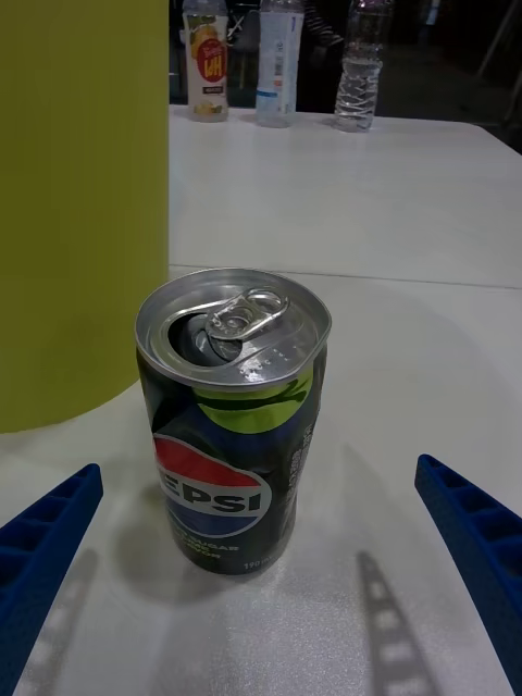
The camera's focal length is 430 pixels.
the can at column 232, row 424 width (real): 4.7 centimetres.
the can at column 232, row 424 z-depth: 10.3 centimetres.
